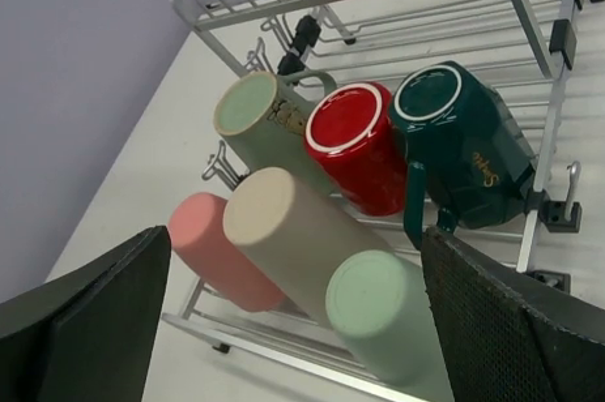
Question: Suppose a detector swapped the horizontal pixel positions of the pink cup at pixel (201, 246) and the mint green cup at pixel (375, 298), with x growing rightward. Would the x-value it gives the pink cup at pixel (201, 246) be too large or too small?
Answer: Too large.

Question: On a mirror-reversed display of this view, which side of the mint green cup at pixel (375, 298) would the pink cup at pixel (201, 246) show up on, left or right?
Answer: Right.

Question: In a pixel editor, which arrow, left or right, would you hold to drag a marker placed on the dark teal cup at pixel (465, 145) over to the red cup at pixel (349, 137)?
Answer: Left.

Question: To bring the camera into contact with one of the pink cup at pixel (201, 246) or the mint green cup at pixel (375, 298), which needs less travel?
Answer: The mint green cup.

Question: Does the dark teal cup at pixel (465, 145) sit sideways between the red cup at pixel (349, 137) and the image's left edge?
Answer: No.

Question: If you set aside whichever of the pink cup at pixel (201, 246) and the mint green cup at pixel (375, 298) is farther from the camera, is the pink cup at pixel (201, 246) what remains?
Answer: No.

